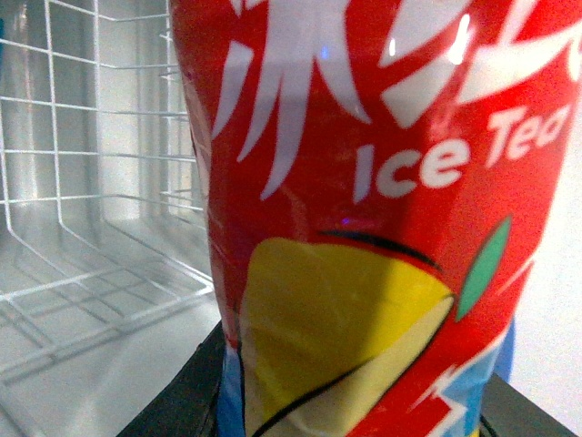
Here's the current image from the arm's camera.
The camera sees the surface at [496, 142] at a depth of 3.0 in.
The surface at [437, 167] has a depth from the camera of 2.4 in.
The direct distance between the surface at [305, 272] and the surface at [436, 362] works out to 1.2 in.
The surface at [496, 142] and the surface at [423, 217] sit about 1.2 in from each other.
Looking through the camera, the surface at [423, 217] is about 2.4 in away.
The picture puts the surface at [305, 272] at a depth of 2.4 in.
